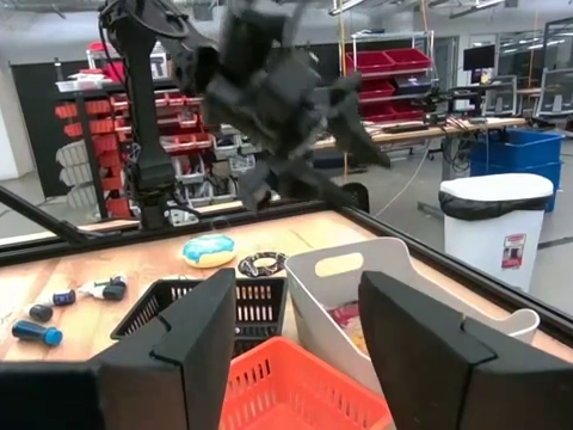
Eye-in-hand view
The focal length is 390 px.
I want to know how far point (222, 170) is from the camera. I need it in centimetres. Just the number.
230.2
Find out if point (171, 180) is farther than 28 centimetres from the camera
yep
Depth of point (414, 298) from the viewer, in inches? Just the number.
3.4
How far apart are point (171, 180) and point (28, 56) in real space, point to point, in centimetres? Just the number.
452.7
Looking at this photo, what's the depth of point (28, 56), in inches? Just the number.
157.7
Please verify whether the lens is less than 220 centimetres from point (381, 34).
nope
